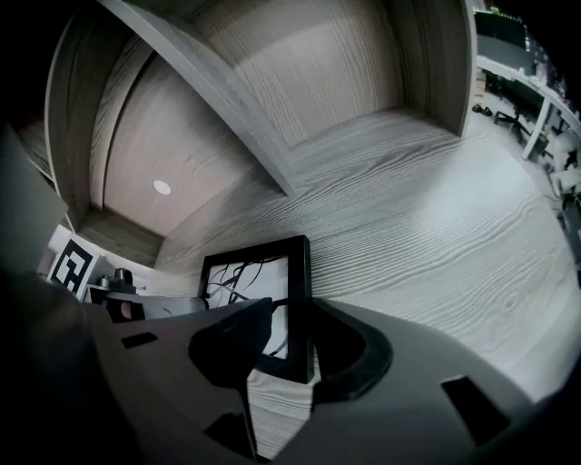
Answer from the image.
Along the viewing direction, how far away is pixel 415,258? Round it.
8 centimetres
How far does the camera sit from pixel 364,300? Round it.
9 centimetres
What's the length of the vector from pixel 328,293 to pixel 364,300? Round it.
3 centimetres
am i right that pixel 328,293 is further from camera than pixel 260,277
no
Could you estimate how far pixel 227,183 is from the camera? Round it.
28 centimetres
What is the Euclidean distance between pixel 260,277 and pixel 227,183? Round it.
24 centimetres
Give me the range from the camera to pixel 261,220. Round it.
18 centimetres
